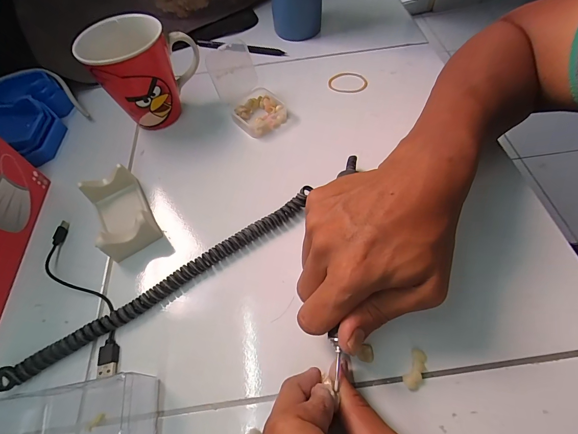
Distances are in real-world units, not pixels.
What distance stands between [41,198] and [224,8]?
0.41 metres

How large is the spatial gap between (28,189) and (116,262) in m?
0.13

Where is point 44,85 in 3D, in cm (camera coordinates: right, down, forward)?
(-30.2, -16.2, 37.6)

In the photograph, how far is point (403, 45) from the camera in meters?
0.43

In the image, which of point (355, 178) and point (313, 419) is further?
point (355, 178)

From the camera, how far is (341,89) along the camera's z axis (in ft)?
1.28

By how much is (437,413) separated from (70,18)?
2.237 ft

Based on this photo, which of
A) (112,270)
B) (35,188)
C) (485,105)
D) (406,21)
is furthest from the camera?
(406,21)

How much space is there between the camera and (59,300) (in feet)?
0.87

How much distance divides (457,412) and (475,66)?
0.933 ft

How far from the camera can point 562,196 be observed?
3.992 ft

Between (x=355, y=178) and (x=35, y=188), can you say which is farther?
(x=35, y=188)

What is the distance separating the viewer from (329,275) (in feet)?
0.62

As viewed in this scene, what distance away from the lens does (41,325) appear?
10.02 inches

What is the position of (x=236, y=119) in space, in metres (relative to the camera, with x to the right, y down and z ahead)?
(-0.061, -0.114, 0.354)

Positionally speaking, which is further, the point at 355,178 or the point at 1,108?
the point at 1,108

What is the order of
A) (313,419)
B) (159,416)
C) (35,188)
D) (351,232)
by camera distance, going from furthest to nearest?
1. (35,188)
2. (159,416)
3. (351,232)
4. (313,419)

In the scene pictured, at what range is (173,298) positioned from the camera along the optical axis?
25.7cm

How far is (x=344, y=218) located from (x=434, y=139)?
93 mm

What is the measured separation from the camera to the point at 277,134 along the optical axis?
0.35 m

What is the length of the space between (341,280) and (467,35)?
236.6 cm

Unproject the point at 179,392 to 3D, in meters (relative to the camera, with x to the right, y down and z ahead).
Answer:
(-0.080, 0.128, 0.223)

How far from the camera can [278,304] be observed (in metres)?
0.25
